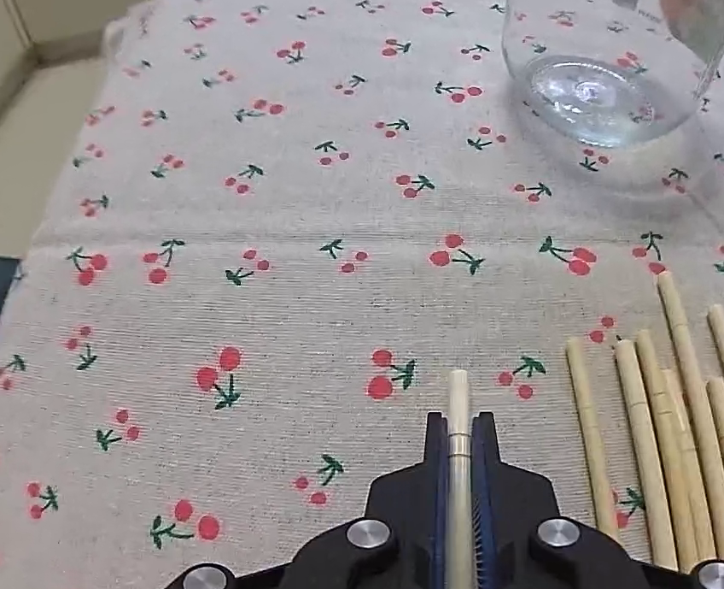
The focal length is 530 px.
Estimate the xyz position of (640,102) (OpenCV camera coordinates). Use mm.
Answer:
(97, -70, 160)

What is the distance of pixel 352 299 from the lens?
154mm

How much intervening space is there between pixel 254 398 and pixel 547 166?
0.13 meters

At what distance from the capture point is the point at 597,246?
158mm

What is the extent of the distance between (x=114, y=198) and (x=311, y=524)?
13.7 centimetres

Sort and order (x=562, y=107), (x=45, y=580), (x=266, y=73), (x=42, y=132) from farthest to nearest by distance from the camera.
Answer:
(x=42, y=132) → (x=266, y=73) → (x=562, y=107) → (x=45, y=580)

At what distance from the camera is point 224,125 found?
0.20 m

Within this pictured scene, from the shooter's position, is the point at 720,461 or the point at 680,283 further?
the point at 680,283

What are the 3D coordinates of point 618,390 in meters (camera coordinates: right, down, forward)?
(0.071, 0.027, 0.133)

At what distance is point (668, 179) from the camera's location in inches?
6.77

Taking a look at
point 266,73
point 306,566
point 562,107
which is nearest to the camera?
point 306,566

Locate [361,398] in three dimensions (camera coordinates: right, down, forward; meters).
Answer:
(0.000, 0.027, 0.138)

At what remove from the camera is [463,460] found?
12.2 cm

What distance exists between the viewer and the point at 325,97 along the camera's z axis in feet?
0.67

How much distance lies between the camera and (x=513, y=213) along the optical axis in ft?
0.55

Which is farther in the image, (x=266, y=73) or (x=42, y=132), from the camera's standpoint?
(x=42, y=132)

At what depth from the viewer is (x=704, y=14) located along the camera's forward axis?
0.408 feet

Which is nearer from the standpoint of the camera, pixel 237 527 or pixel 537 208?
pixel 237 527

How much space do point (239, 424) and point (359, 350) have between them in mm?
39

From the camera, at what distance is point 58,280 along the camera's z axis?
16.5 cm

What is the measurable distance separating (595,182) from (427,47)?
10.2cm

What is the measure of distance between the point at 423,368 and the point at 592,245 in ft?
0.23

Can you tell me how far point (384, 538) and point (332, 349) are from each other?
0.255 feet
